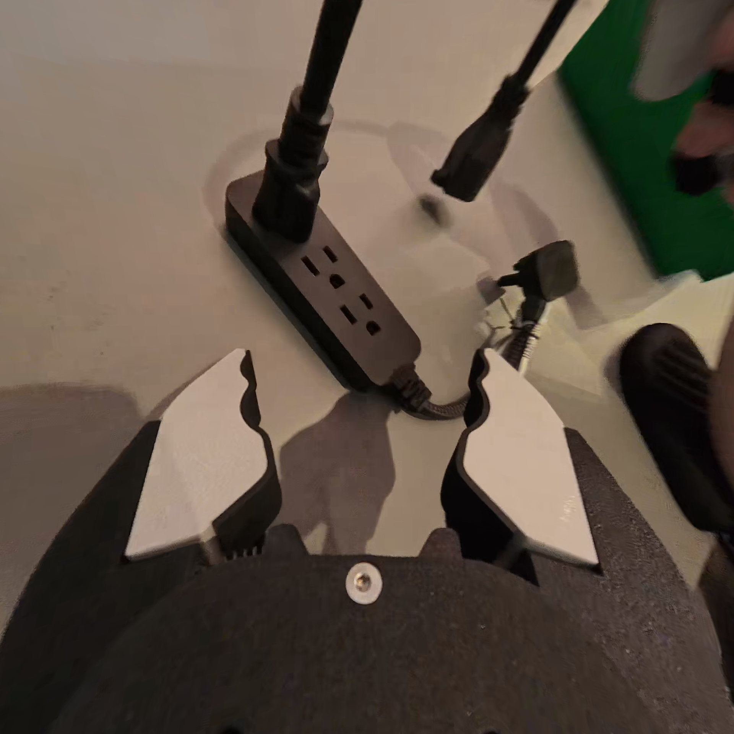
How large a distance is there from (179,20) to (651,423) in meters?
0.43

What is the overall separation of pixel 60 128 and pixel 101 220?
4.5cm

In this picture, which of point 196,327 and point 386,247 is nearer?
point 196,327

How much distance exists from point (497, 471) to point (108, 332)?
0.507 feet

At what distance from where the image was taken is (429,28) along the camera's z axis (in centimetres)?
26.2

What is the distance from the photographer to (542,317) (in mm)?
199

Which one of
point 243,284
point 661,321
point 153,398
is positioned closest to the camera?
point 153,398

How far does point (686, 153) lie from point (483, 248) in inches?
4.46

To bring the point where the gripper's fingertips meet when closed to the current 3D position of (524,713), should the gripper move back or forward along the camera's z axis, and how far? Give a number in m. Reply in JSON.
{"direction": "back", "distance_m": 0.106}

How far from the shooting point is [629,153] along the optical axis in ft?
1.06

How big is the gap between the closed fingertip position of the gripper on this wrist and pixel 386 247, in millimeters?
87

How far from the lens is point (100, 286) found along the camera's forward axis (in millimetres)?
131

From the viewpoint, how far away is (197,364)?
0.14 metres

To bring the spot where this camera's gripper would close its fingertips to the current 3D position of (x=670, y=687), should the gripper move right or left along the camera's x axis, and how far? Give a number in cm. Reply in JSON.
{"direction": "right", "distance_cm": 4.3}

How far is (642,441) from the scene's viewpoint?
268 millimetres

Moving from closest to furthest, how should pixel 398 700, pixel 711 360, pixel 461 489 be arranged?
pixel 398 700 → pixel 461 489 → pixel 711 360

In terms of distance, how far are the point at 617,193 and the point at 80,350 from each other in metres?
0.49

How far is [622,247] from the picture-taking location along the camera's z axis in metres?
0.32

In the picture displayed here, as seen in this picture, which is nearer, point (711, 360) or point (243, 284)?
point (243, 284)

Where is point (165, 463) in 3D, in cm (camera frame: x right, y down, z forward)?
(-4.8, 2.3, 7.3)

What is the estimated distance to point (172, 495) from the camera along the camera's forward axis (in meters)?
0.07

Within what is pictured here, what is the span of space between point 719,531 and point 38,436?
0.47 metres

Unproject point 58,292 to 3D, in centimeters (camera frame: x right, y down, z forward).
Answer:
(-12.4, -3.0, 12.4)

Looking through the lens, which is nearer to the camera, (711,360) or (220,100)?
(220,100)

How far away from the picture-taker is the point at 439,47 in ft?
0.86

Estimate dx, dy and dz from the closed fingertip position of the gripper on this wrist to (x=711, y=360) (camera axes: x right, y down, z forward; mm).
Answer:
(395, 1, 209)

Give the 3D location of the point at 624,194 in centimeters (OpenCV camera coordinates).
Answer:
(28.6, -19.2, 34.2)
